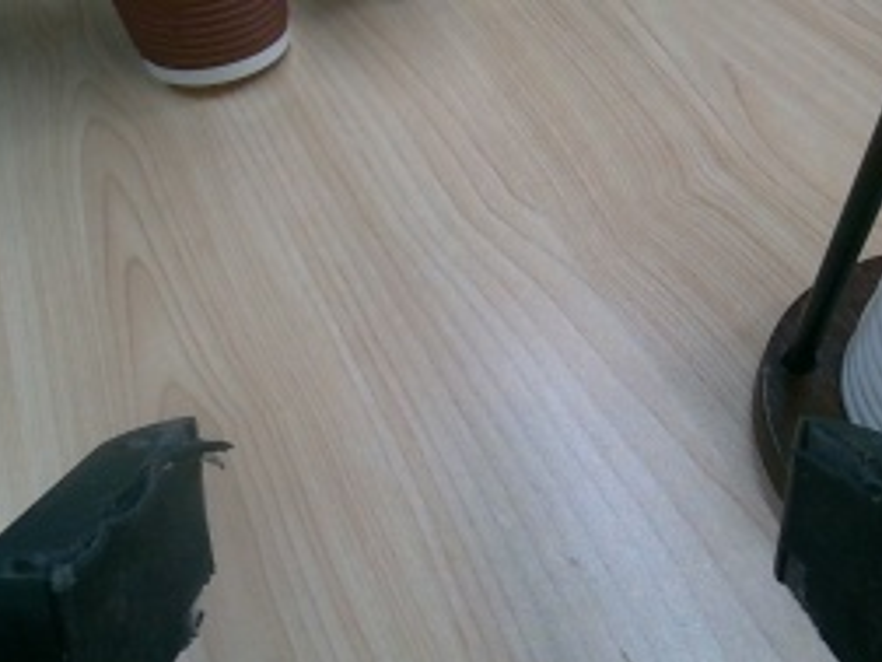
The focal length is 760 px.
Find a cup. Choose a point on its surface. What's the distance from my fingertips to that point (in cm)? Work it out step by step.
Where the fingertips would meet: pixel (492, 464), depth ≈ 11.2 cm
Cup: pixel (208, 43), depth ≈ 28.7 cm
Forward = object depth − fingertip depth = 28.7 − 11.2 = 17.5 cm
Right of the fingertips ≈ -9.4 cm
Down from the fingertips ≈ -14.9 cm
Distance = √(forward² + right² + down²) = √(17.5² + (-9.4)² + (-14.9)²) = 24.8 cm
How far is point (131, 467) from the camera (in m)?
0.082
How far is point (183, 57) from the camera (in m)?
0.291
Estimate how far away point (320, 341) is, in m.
0.233
